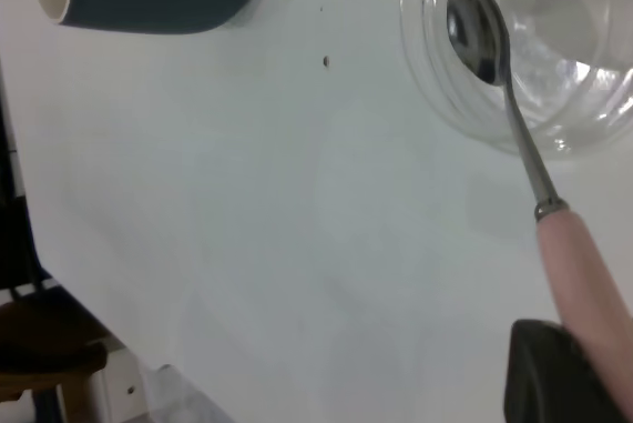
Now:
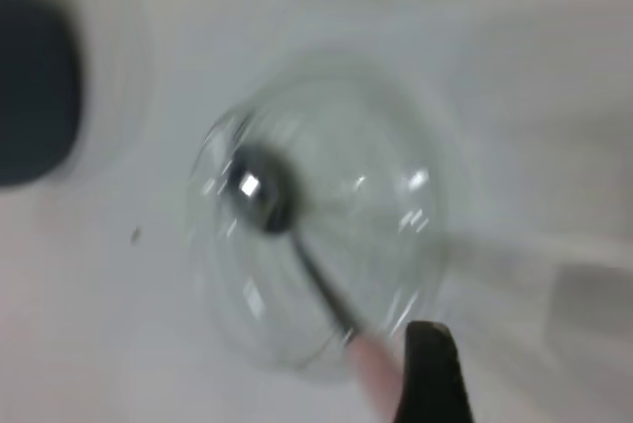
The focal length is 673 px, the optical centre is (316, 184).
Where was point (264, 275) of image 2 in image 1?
[468, 79]
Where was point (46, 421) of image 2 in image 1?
[238, 252]
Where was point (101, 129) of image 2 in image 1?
out of view
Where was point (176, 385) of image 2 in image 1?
[371, 202]
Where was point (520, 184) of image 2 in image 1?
out of view
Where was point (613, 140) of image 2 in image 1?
out of view
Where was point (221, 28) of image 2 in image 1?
out of view
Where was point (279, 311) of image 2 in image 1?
[485, 112]
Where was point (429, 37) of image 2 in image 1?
out of view
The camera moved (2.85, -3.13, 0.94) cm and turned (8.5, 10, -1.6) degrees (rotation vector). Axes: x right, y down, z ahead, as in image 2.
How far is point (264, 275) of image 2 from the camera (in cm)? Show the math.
Same point in image 1: (468, 79)
Lens distortion: small
With the camera's turn undone = (468, 79) rotated by (-8.5, -10, 1.6) degrees = (348, 184)
Parallax in y = 184 - 275 = -91 px
Pixels from centre = 184 - 184 = 0 px
Depth = (focal length · move down - pixels from centre · move ahead) / parallax = (673 · (-3.13) - 0 · 0.94) / (-91) = (-2106.49 - 0) / (-91) = -2106.49 / (-91) = 23.1 cm
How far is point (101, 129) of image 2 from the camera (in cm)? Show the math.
Same point in image 1: out of view, so can't triangulate
Depth by eye ≈ 30.0 cm
